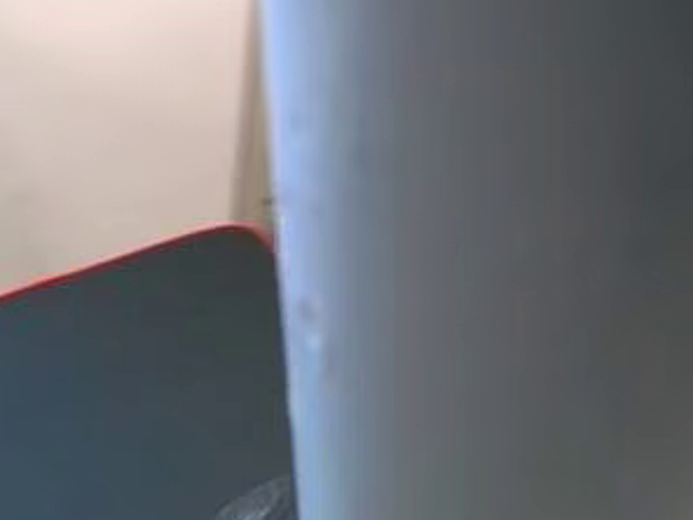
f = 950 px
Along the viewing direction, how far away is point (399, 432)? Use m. Approximately 0.059 meters.
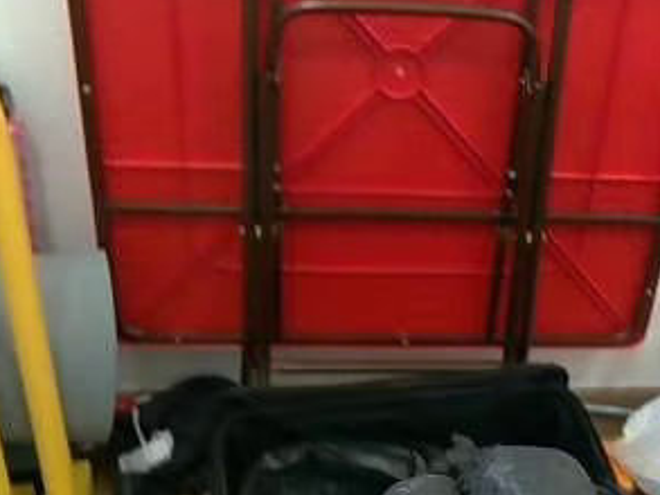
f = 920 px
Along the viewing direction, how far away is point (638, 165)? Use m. Approximately 1.351 meters.
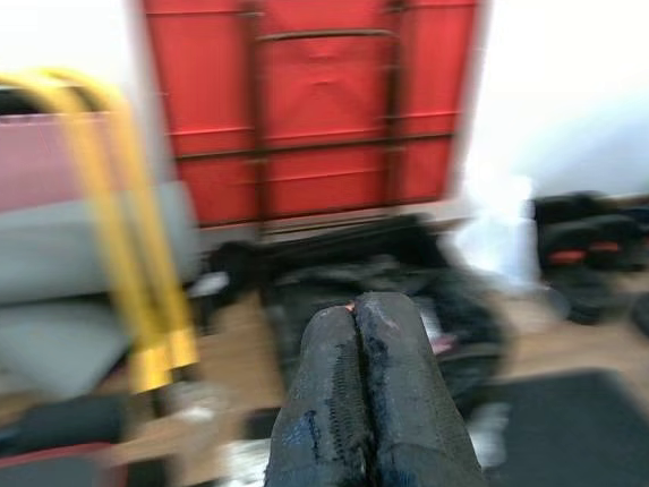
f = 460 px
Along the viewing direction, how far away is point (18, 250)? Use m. Approximately 0.967 meters.
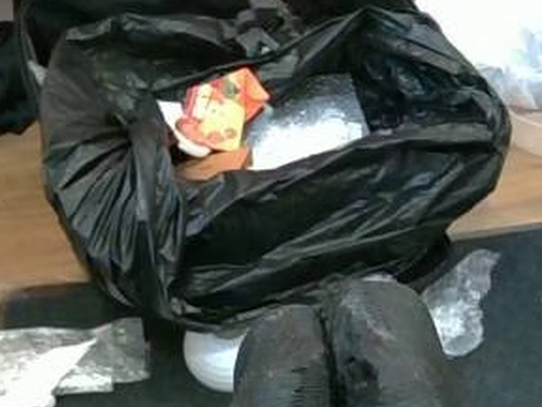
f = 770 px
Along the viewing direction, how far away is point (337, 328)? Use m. Approximately 0.085 meters.
